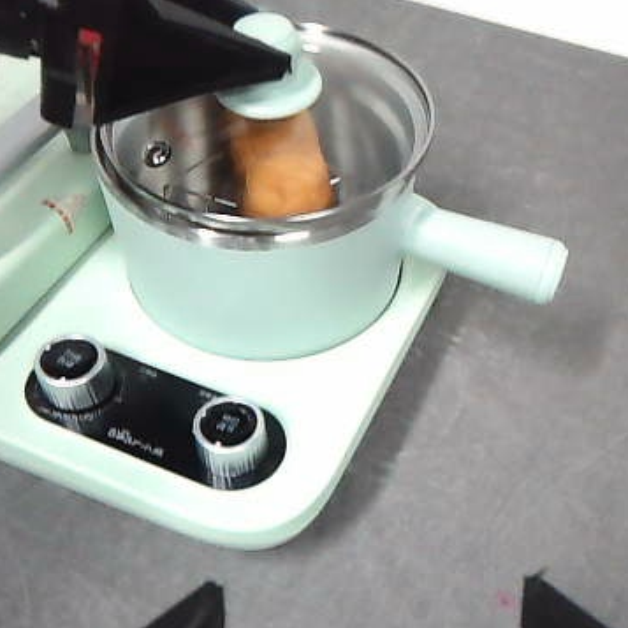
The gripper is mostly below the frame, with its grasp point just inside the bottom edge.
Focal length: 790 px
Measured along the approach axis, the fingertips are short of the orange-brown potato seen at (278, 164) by 29.0 cm.
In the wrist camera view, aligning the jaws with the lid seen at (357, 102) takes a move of 0.7 cm to the left and 7.4 cm up.
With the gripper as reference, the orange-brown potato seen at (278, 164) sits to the left.
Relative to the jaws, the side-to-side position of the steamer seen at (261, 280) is 5.0 cm to the left.
